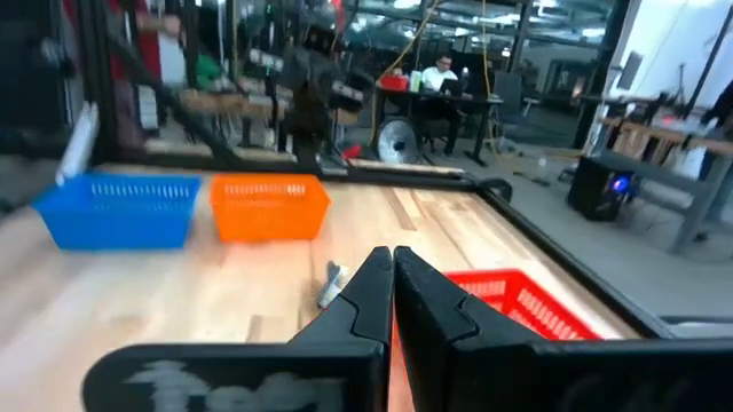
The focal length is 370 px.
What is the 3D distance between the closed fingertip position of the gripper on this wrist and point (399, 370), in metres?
0.236

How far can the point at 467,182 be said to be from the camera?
790 mm

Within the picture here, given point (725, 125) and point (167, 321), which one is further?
point (725, 125)

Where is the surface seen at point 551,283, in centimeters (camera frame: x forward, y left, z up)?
(47.3, -23.9, -10.3)

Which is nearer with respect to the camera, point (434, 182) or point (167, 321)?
point (167, 321)

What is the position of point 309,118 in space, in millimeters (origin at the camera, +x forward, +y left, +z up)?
(702, 102, 159)

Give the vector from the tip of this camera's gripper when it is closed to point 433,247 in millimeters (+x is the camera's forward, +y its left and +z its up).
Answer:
(421, -88, -45)

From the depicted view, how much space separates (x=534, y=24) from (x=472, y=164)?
1852 millimetres

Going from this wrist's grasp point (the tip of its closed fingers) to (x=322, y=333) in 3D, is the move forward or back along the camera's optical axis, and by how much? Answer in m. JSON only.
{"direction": "back", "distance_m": 0.049}

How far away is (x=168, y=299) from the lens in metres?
0.357

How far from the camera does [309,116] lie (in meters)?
0.699

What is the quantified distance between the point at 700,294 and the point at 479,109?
3.053 meters

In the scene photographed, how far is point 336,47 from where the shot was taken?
549 mm

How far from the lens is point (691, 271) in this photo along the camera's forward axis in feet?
7.887

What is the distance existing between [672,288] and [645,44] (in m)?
3.175

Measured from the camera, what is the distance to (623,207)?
10.245 feet

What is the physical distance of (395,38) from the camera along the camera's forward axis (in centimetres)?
423.0

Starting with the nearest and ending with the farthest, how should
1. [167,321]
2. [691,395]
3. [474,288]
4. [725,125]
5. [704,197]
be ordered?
1. [691,395]
2. [167,321]
3. [474,288]
4. [704,197]
5. [725,125]

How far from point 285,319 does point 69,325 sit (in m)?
0.179

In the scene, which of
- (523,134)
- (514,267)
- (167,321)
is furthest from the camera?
(523,134)

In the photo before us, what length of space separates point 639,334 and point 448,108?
4.359 meters

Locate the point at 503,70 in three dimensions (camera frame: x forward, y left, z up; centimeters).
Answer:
(455.8, -171.3, 162.8)

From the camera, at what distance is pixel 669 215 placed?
3.079 m

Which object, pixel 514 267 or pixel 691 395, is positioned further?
pixel 514 267

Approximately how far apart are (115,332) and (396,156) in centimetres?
324.6

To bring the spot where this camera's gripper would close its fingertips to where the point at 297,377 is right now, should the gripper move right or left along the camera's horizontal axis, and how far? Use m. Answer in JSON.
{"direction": "left", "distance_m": 0.017}

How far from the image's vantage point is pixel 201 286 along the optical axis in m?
0.382
